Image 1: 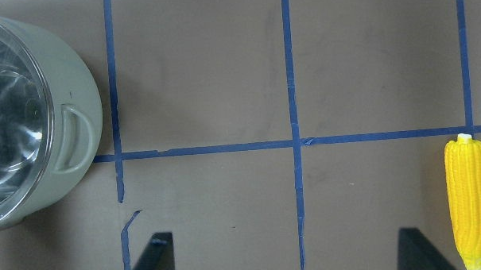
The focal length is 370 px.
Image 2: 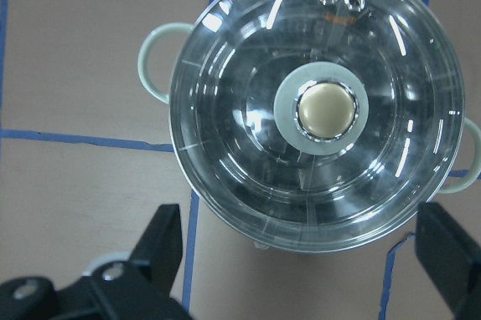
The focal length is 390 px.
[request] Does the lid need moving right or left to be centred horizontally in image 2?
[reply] Left
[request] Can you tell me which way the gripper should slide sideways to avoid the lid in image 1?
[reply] Right
